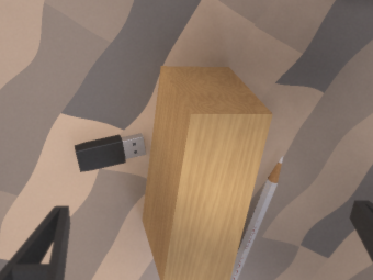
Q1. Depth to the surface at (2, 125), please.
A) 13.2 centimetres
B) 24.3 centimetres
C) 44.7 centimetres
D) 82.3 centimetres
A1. B

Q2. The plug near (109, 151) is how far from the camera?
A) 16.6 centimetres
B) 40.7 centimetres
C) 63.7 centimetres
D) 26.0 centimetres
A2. D

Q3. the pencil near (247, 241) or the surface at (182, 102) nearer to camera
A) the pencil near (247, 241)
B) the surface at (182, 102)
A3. B

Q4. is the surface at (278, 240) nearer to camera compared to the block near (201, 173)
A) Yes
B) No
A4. B

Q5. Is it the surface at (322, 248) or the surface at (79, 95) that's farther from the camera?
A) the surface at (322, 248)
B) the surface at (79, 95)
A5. A

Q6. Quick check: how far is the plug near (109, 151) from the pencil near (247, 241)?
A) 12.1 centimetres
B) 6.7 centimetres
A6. A

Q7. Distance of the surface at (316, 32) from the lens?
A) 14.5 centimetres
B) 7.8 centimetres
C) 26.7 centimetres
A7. C

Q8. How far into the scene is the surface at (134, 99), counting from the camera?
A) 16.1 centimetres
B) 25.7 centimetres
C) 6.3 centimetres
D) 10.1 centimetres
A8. B

